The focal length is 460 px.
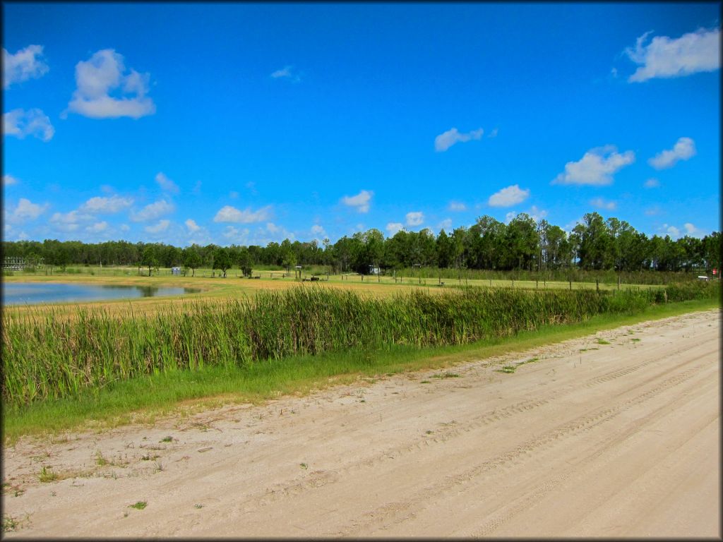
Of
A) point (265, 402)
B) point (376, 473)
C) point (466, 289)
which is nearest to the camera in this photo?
point (376, 473)

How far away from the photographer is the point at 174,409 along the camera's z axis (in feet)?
23.0

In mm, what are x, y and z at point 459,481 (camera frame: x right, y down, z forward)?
(926, 1982, 4301)

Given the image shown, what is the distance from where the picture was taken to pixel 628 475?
4344mm

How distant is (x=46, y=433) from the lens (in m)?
5.95

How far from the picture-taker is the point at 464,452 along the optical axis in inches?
197

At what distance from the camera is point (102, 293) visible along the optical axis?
4678cm

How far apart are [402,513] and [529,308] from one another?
52.9ft

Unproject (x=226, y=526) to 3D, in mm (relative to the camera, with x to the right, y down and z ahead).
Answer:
(-1042, 1978, 3545)

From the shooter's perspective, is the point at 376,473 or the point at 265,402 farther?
the point at 265,402

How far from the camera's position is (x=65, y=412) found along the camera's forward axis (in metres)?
6.91

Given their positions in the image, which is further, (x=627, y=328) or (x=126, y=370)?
(x=627, y=328)

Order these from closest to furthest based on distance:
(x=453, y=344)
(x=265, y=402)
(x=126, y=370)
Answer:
1. (x=265, y=402)
2. (x=126, y=370)
3. (x=453, y=344)

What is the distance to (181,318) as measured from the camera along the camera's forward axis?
38.7 ft

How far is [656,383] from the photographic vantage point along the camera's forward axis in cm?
786

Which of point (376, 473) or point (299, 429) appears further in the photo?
point (299, 429)

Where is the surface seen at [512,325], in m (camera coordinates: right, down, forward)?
(5.78, 2.09, 17.45)

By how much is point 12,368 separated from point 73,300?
28.3 meters

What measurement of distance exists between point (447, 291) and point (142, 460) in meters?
14.1

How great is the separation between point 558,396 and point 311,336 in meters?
7.06

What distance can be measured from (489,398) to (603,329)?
11693mm

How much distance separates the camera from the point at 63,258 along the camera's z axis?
66.6 metres

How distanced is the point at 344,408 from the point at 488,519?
11.5 ft
